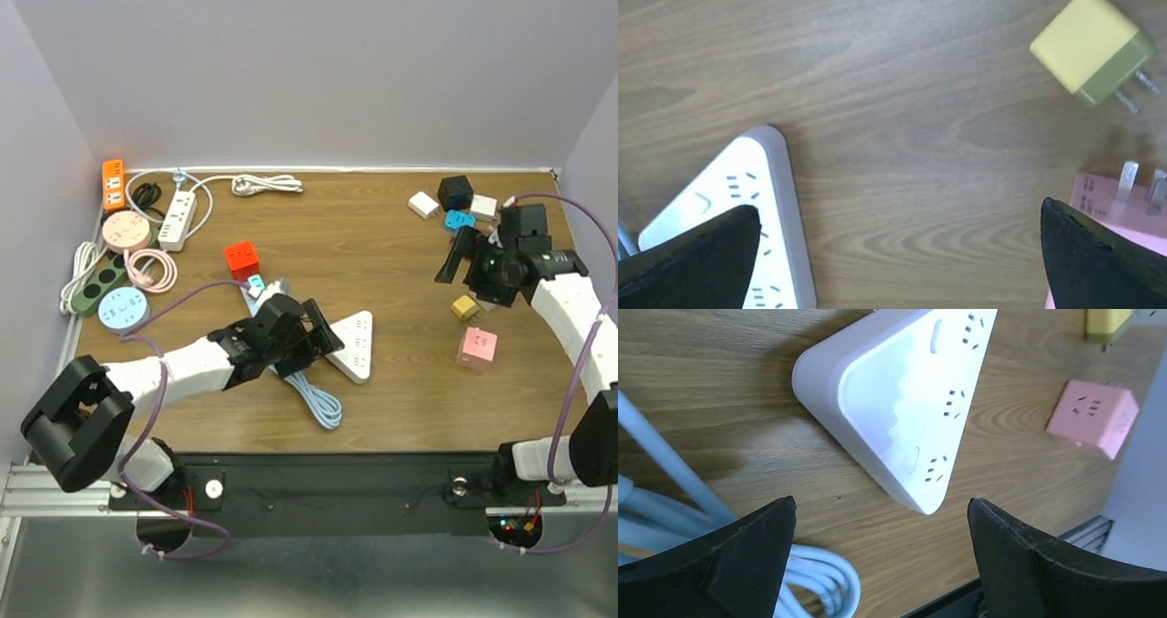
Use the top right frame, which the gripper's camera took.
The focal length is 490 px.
Relative to my fingertips, how far to the side is the yellow plug at (1092, 47)?
=> 8.7 cm to the right
Along the gripper's forward direction, how far do the fingertips have left to the yellow plug at (1092, 47)?
=> approximately 9.9 cm
How far are the tips of the gripper jaws from the pink cube adapter at (1135, 220)?
=> approximately 12.5 cm
